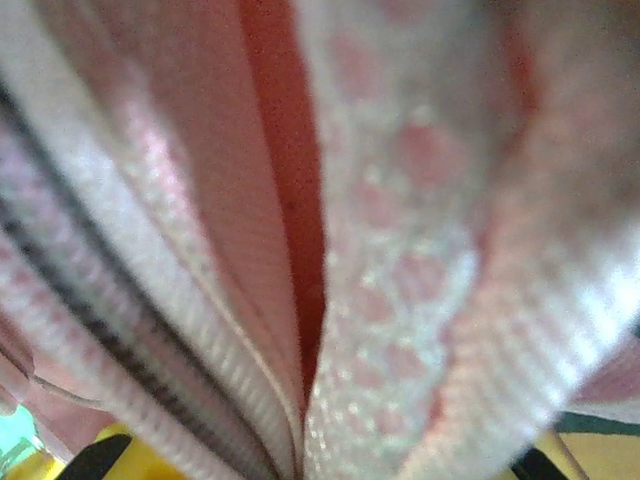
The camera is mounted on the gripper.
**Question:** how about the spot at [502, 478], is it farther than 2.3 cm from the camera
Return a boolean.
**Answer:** True

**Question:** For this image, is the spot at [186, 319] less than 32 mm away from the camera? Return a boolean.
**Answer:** False

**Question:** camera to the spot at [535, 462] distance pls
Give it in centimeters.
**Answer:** Approx. 5.9 cm.

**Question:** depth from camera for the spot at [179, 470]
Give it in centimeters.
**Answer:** Approx. 5.9 cm.

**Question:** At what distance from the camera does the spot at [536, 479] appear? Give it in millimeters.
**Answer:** Approx. 56 mm.

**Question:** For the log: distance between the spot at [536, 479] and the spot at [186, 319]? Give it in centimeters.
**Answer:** Approx. 5.6 cm.

